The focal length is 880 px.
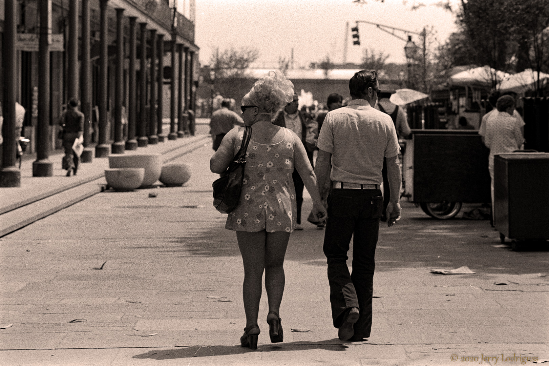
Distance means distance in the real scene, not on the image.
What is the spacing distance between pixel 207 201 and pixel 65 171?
6.55 m

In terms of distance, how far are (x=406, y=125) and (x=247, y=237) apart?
6622mm

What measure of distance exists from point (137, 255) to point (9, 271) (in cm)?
148

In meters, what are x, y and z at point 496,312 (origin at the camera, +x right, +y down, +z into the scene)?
(1.65, 0.97, 6.53)

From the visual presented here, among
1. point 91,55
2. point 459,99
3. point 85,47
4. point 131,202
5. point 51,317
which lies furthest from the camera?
point 459,99

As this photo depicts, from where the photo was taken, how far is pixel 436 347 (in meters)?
5.48

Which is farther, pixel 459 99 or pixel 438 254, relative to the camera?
pixel 459 99

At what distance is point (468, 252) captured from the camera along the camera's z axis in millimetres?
9820

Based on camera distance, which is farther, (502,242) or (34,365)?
(502,242)

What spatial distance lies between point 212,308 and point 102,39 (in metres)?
20.6

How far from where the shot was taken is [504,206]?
10.0 m

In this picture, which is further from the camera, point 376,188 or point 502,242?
point 502,242

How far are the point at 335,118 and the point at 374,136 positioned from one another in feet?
0.92

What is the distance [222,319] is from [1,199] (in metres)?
8.88

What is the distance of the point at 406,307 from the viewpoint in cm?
675

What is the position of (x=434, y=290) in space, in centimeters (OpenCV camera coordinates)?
(136, 92, 748)

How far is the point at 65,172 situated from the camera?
20.7 meters

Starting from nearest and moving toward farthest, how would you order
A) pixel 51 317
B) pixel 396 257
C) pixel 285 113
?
1. pixel 51 317
2. pixel 396 257
3. pixel 285 113

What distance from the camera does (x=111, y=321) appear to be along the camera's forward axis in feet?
20.7

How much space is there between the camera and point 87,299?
7.15 meters

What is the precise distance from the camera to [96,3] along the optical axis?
31359mm

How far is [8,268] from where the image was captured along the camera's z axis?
343 inches

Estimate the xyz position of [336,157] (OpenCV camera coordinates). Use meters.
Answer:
(0.41, -0.17, 5.88)
